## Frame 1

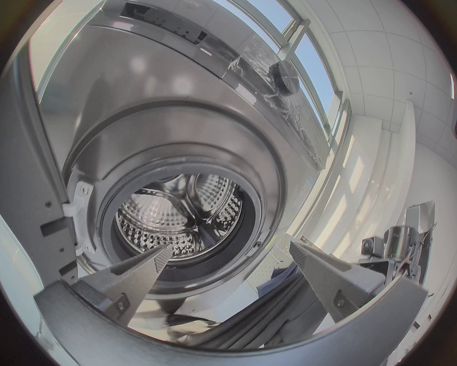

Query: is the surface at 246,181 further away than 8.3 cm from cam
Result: Yes
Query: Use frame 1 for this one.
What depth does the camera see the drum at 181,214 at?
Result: 50.8 cm
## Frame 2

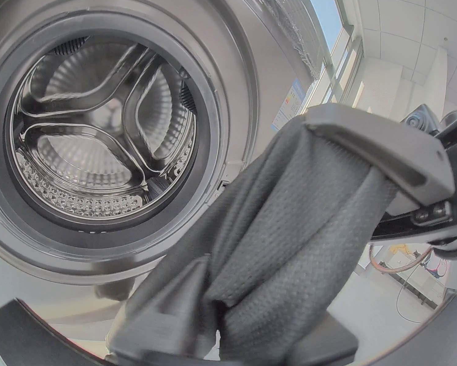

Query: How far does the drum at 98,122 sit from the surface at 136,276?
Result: 37.5 cm
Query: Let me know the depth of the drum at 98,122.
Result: 32.0 cm
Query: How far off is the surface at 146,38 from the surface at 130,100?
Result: 29.9 cm
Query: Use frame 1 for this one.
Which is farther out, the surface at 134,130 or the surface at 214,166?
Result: The surface at 214,166
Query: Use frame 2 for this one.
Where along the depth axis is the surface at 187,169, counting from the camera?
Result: 30.2 cm
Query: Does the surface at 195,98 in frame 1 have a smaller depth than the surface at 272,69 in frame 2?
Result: Yes
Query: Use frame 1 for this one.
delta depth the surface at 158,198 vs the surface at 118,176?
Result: 31.4 cm
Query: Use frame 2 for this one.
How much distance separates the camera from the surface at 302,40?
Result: 19.3 cm
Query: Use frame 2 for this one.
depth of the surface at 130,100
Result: 33.9 cm
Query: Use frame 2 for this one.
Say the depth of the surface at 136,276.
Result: 27.3 cm
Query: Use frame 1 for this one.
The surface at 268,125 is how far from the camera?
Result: 17.7 cm
